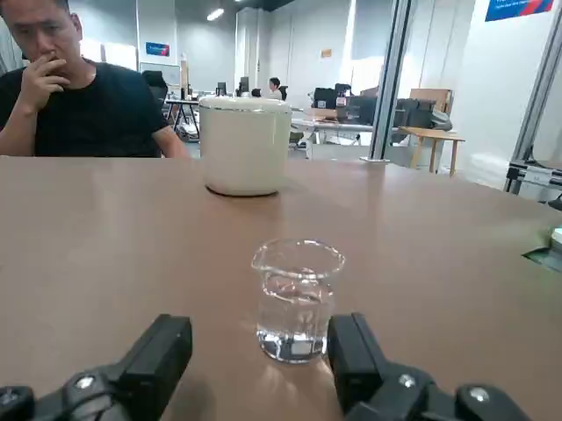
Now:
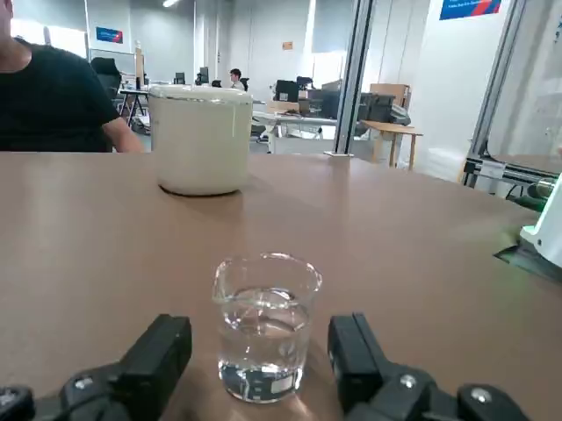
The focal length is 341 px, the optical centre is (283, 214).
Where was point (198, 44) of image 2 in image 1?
[240, 54]
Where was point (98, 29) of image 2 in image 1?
[148, 44]
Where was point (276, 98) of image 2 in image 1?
[314, 105]
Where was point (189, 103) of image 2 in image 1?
[234, 113]
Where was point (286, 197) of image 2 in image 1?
[321, 199]
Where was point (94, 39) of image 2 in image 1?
[144, 53]
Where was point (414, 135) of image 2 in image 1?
[455, 141]
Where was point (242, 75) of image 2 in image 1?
[281, 84]
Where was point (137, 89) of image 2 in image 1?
[182, 99]
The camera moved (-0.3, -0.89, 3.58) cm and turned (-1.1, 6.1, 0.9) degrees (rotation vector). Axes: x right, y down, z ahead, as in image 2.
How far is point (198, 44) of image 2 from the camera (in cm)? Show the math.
Same point in image 1: (240, 54)
Lens distortion: small
Without the rotation = (240, 54) rotated by (1.1, -6.1, -0.9) degrees = (199, 44)
Parallax in x = 199 − 198 = 1 px, too small to triangulate
Depth by eye ≈ 589.0 cm
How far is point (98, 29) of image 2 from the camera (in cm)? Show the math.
Same point in image 1: (148, 44)
Lens distortion: small
Without the rotation = (148, 44) rotated by (1.1, -6.1, -0.9) degrees = (99, 29)
Parallax in x = 99 − 98 = 1 px, too small to triangulate
Depth by eye ≈ 545.0 cm
